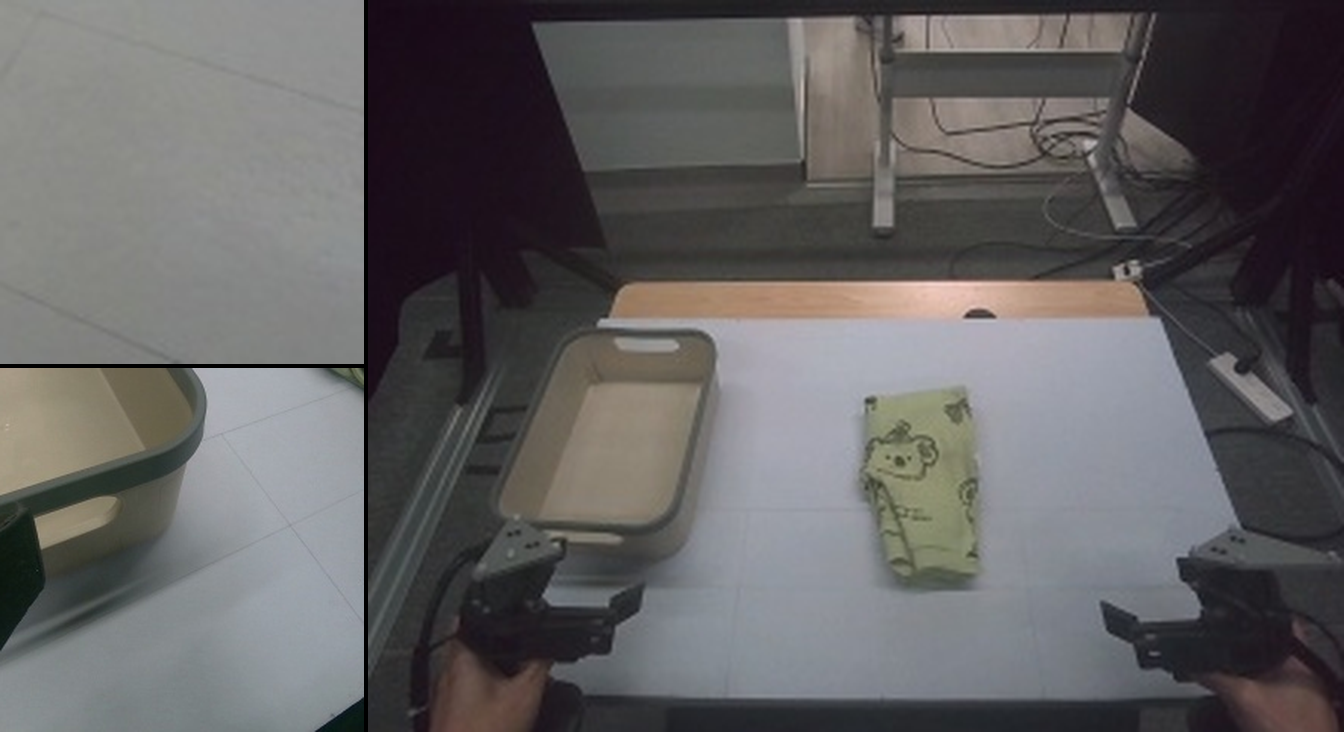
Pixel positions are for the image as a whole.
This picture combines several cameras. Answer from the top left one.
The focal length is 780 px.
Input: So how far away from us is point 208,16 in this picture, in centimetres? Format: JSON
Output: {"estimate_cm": 26}
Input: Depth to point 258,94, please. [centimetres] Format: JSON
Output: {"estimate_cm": 25}
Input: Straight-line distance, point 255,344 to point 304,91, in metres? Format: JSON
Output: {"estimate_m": 0.08}
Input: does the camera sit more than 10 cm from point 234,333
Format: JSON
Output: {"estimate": true}
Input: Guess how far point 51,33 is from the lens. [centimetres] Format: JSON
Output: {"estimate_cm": 25}
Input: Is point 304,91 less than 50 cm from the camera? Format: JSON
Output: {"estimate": true}
